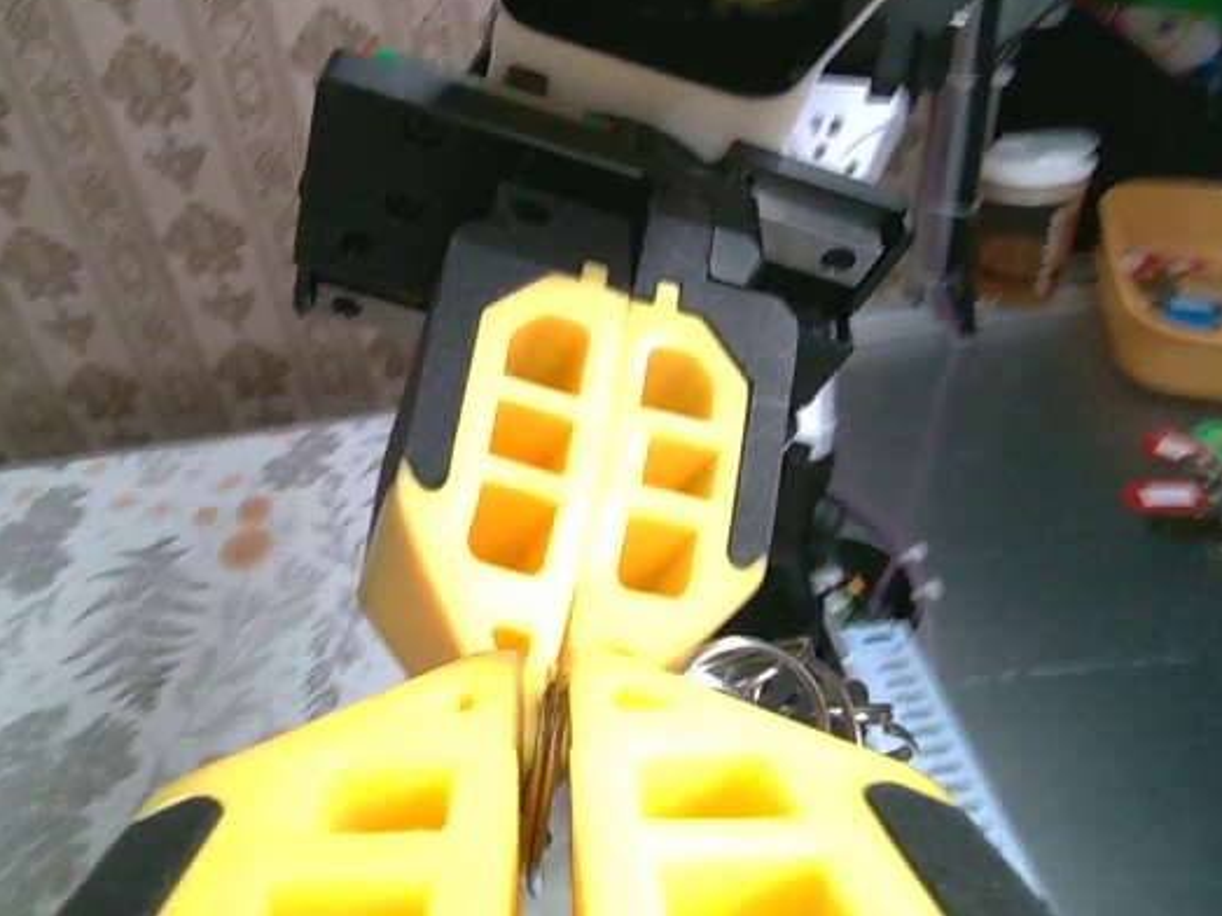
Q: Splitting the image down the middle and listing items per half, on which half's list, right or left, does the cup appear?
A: Right.
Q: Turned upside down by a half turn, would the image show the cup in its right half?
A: No.
